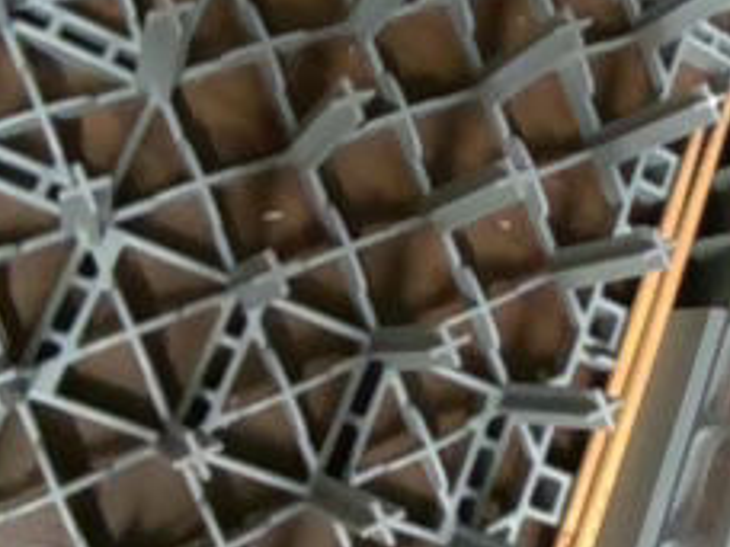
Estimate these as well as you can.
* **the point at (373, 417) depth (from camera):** 14.4 inches
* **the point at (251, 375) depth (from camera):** 14.4 inches
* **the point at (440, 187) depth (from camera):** 15.4 inches
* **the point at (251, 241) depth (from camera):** 14.6 inches
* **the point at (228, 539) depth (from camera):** 14.1 inches
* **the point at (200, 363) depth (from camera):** 14.1 inches
